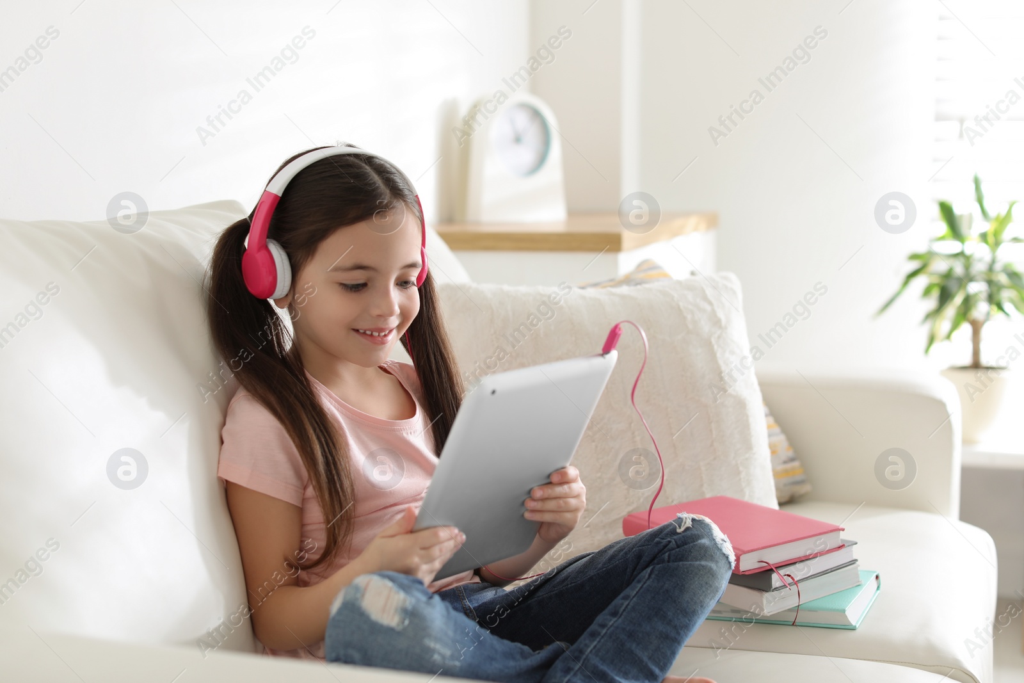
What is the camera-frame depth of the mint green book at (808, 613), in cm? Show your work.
Edges: (708, 618), (880, 579)
Real span across the line of sight ≈ 21.0 cm
Span in pixels = √((880 - 708)² + (618 - 579)²) = 176 px
Focal length ≈ 900 px
Depth = focal length × real span / span in pixels = 900 × 21.0 / 176 = 107.4 cm
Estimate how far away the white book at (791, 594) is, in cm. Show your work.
Edges: (719, 602), (859, 576)
Real span across the line of sight ≈ 16.9 cm
Span in pixels = √((859 - 719)² + (602 - 576)²) = 142 px
Depth = focal length × real span / span in pixels = 900 × 16.9 / 142 = 107.1 cm
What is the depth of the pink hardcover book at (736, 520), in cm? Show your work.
Edges: (623, 522), (842, 529)
Real span across the line of sight ≈ 27.0 cm
Span in pixels = √((842 - 623)² + (529 - 522)²) = 219 px
Depth = focal length × real span / span in pixels = 900 × 27.0 / 219 = 111.0 cm
